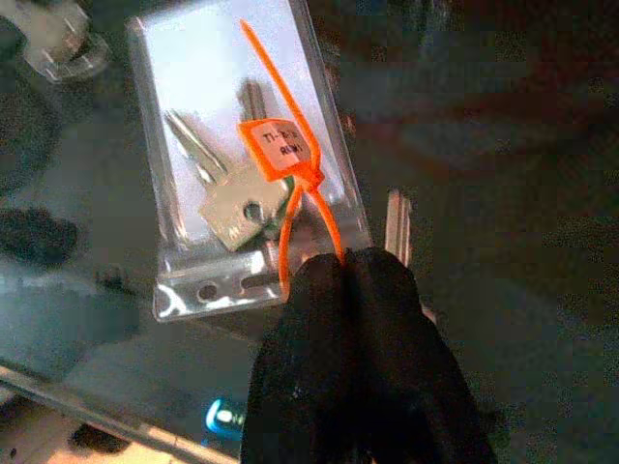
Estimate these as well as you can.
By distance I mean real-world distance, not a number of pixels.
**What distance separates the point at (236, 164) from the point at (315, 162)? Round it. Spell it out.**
three centimetres

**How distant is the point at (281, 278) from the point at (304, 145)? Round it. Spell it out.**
four centimetres

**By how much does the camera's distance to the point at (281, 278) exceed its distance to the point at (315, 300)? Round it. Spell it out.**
four centimetres

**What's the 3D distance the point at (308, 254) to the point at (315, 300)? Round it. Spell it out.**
four centimetres

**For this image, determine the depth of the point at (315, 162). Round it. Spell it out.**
eleven centimetres

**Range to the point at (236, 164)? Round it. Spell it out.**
twelve centimetres

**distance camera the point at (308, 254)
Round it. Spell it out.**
eleven centimetres

